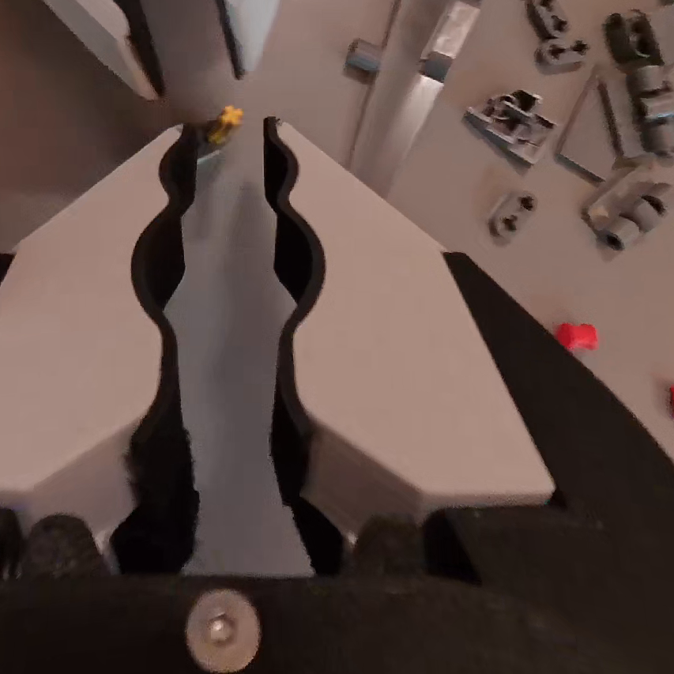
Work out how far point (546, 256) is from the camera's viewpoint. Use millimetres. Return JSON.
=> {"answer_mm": 193}
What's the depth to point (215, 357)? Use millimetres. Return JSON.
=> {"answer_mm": 168}
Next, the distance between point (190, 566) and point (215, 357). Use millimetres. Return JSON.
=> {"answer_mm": 51}
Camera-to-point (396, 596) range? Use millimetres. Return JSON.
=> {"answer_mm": 59}
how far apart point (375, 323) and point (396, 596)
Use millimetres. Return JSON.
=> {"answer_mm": 35}
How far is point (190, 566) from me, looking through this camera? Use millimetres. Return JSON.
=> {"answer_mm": 172}
